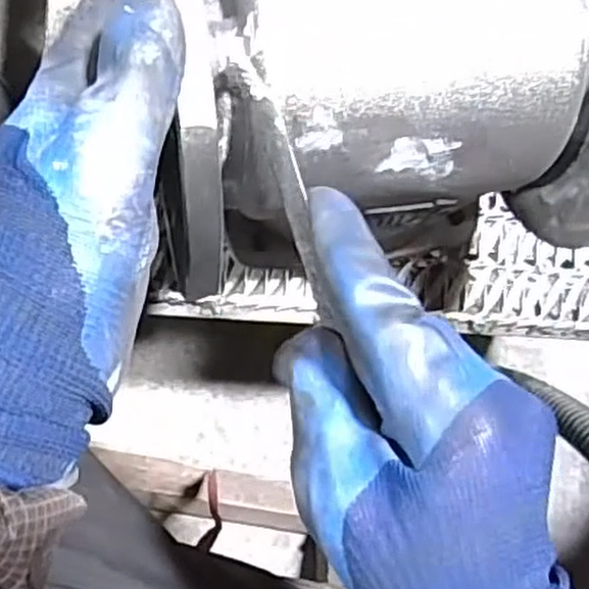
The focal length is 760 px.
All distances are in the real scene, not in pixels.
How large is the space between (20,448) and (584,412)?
0.29 meters

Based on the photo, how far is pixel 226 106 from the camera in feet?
0.94

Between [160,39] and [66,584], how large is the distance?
0.19 m

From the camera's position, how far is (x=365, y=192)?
31.7 centimetres

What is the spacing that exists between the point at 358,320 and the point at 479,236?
0.26 metres

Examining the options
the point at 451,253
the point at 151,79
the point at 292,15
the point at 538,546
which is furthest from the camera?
the point at 451,253

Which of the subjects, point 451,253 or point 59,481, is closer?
point 59,481

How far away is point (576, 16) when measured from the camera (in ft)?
0.97

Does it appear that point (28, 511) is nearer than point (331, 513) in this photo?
Yes

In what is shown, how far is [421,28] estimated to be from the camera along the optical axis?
0.28 meters

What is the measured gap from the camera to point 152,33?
0.22m

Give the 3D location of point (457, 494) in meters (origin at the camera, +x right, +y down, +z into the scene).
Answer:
(0.045, 0.056, 0.218)

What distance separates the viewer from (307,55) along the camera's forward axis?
275 mm

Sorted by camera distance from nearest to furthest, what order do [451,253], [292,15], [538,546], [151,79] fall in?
[151,79], [538,546], [292,15], [451,253]

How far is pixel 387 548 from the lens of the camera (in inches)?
8.84

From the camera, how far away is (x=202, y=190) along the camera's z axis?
25.1 centimetres

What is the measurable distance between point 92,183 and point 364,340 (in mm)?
94

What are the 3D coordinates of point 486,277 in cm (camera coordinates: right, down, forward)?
(11.4, -1.1, 47.0)

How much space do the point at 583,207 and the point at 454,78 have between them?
4.05 inches

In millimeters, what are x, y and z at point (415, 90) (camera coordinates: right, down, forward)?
(44, -76, 287)

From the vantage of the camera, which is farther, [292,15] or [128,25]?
[292,15]

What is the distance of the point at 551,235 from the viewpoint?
38.2 cm

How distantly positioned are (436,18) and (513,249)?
21.9 centimetres
